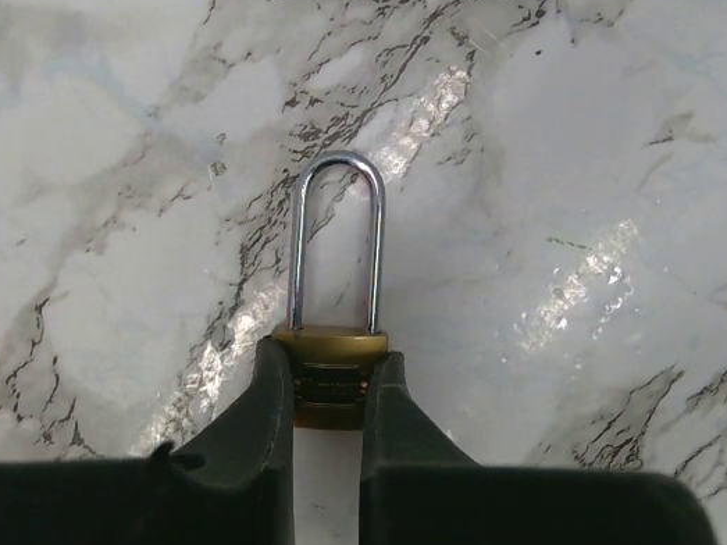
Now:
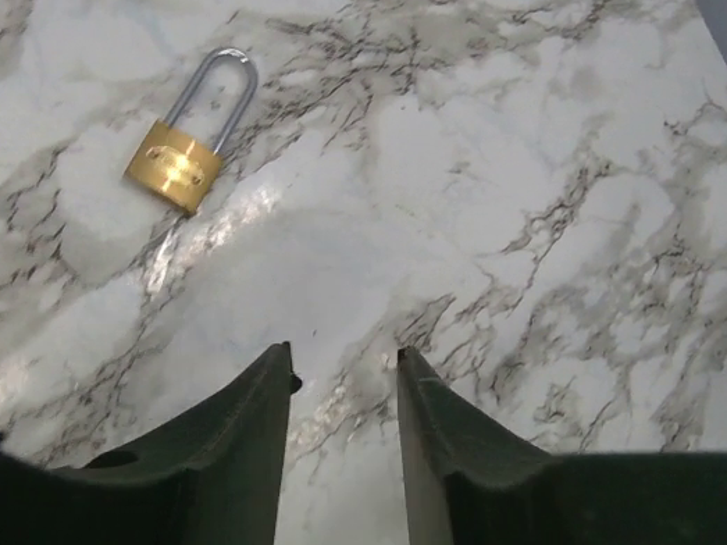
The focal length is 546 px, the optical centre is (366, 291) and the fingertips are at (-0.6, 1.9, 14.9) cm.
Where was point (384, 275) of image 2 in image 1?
[542, 365]
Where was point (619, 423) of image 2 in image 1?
out of view
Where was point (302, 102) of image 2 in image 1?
[352, 109]
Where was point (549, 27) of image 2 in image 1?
out of view
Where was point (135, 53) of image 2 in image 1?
[92, 129]
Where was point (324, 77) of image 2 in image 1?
[382, 50]
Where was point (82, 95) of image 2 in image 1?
[45, 218]
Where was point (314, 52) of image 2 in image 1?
[357, 9]
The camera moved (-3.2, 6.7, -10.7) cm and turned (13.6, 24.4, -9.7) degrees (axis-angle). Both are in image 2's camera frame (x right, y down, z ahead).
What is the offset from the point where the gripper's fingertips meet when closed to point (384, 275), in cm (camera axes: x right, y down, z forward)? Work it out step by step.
In image 1: (542, 365)
Lens distortion: small
Without the rotation = (542, 365) rotated by (-13.6, -24.4, 9.7) degrees = (280, 510)
Disparity in y = 510 - 275 = 235 px
Pixels from centre = 510 - 291 = 219 px
Depth = (focal length * move down - pixels from centre * move ahead) / disparity = (546 * 6.7 - 219 * (-10.7)) / 235 = (3658.2 - (-2343.3)) / 235 = 6001.5 / 235 = 25.5 cm
Right of the camera = (x - centre x) * depth / focal length = (384 - 366) * 25.5 / 546 = 0.8 cm
Down from the camera = (y - centre y) * depth / focal length = (275 - 291) * 25.5 / 546 = -0.7 cm
From the fingertips = (right, down, depth) - fingertips = (0.8, -0.7, 25.5) - (-0.6, 1.9, 14.9) = (1.4, -2.6, 10.6) cm
Is that point where the fingertips would close? no
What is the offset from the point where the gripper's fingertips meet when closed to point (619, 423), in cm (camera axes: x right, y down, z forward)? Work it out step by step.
In image 1: out of view, so can't triangulate
Depth by eye ≈ 31.1 cm
Right of the camera = (x - centre x) * depth / focal length = (619 - 366) * 31.1 / 546 = 14.4 cm
Down from the camera = (y - centre y) * depth / focal length = (423 - 291) * 31.1 / 546 = 7.5 cm
From the fingertips = (right, down, depth) - fingertips = (14.4, 7.5, 31.1) - (-0.6, 1.9, 14.9) = (15.0, 5.6, 16.2) cm
Is that point where the fingertips would close? no
